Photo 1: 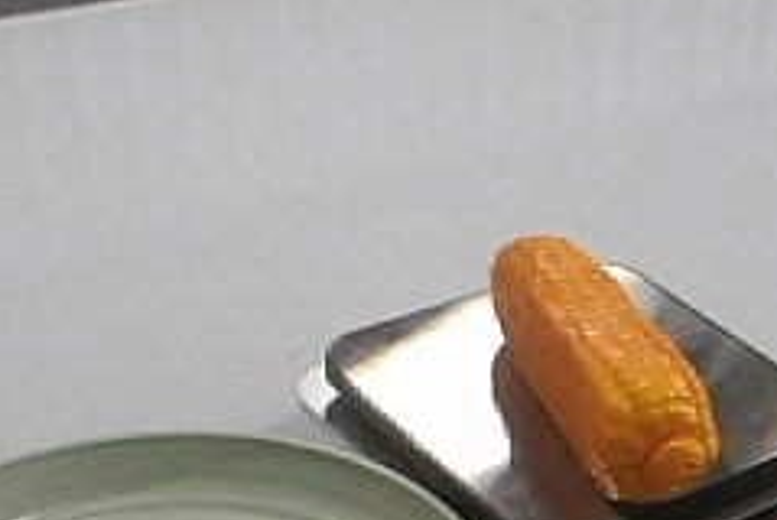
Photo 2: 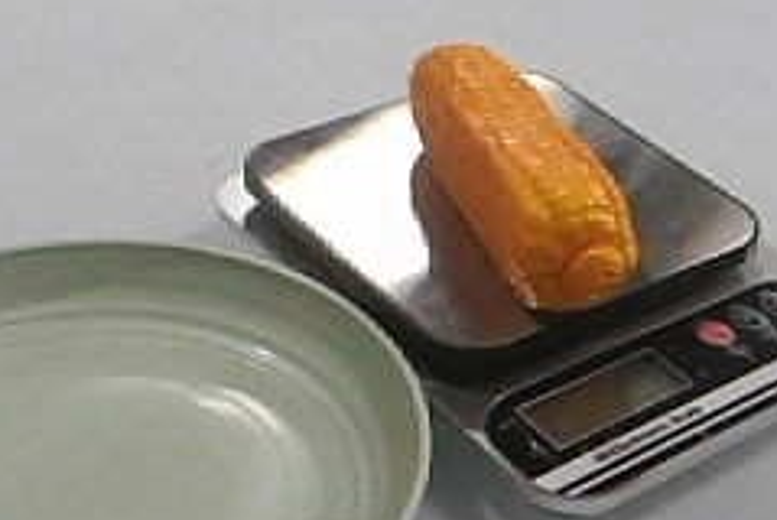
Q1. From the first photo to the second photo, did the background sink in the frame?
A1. no

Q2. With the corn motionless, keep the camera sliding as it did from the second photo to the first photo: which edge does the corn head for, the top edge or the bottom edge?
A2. the bottom edge

